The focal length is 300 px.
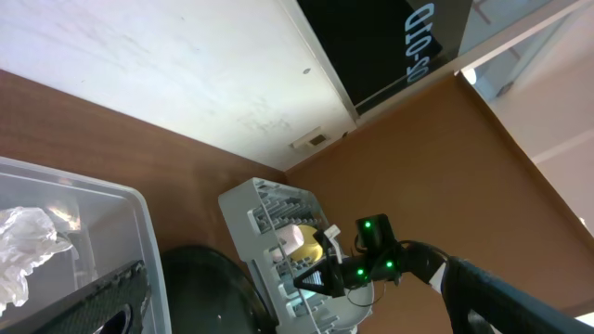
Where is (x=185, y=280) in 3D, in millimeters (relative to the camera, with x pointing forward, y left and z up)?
(490, 184, -184)

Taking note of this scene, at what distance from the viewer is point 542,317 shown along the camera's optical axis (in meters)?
0.060

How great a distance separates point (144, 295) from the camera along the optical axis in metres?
0.093

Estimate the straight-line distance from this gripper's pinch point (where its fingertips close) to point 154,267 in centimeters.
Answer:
29.2

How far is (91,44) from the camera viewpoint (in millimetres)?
433

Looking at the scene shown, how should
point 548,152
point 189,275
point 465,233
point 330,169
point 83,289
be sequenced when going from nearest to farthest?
point 83,289
point 189,275
point 465,233
point 330,169
point 548,152

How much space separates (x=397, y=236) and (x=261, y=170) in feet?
1.817

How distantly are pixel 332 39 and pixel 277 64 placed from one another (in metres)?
0.180

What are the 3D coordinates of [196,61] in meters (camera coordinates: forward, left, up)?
(0.549, 0.186, 0.194)

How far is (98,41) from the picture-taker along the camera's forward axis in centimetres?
43.4

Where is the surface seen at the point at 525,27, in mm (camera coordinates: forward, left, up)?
(1091, -834, 514)

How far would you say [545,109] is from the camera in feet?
6.546

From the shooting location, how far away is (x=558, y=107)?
1972mm

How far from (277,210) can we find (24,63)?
0.591 meters

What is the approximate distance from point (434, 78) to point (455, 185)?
424mm

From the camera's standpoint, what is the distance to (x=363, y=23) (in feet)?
2.436

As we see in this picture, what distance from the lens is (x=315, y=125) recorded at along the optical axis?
103.0cm

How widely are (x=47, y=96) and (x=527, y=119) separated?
2.504 metres

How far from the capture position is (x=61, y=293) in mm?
325

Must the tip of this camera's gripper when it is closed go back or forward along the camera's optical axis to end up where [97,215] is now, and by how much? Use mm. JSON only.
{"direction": "forward", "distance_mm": 259}

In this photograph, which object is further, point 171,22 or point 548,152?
point 548,152

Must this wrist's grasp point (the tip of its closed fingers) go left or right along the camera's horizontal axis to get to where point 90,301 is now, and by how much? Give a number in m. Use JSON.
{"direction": "left", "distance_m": 0.047}

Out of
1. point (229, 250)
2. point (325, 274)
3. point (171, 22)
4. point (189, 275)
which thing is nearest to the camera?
point (171, 22)

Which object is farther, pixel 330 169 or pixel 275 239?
pixel 330 169

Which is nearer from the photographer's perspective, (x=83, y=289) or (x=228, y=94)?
(x=83, y=289)

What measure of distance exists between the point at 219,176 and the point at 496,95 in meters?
1.994

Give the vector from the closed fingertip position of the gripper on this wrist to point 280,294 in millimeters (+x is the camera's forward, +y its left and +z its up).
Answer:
(533, 35, -231)
